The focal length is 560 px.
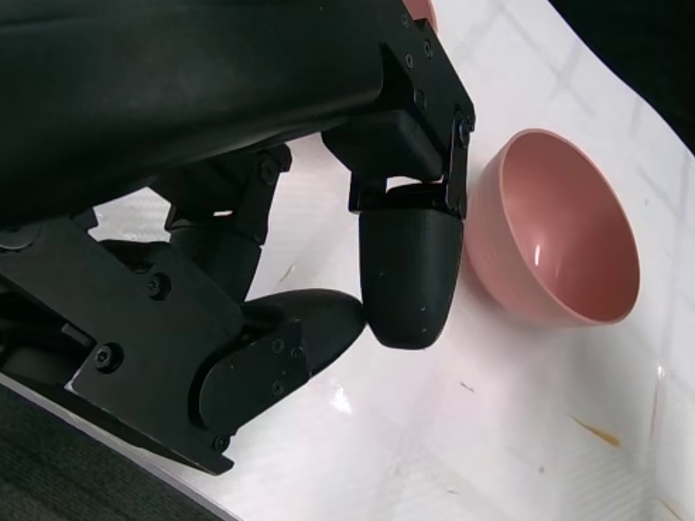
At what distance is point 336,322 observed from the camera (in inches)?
5.33

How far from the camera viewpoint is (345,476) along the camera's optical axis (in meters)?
0.243

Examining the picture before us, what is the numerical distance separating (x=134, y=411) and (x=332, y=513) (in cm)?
17.0

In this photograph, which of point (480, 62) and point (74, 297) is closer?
point (74, 297)

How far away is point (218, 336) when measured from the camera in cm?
10.2

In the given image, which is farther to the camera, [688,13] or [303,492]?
[688,13]

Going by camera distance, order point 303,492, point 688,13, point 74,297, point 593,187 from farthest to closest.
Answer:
point 688,13 → point 593,187 → point 303,492 → point 74,297

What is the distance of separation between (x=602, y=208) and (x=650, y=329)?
13.6 centimetres

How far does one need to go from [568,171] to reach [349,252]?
16.1cm

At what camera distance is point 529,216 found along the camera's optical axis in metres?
0.359

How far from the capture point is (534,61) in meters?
0.458

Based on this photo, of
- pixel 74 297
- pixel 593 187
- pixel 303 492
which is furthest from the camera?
pixel 593 187

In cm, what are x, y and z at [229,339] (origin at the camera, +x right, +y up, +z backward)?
(-2.1, -1.4, -10.4)

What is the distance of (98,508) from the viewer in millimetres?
833

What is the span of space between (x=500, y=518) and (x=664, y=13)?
71.1 centimetres

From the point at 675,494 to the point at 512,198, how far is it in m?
0.232

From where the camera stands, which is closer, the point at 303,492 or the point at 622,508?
the point at 303,492

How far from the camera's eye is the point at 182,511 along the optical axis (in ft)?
2.918

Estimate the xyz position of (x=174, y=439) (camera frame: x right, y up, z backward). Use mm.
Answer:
(-28, -29, -95)

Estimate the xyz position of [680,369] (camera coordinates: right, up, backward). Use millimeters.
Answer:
(263, -87, -424)

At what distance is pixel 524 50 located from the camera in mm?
455

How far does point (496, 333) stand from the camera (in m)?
0.323
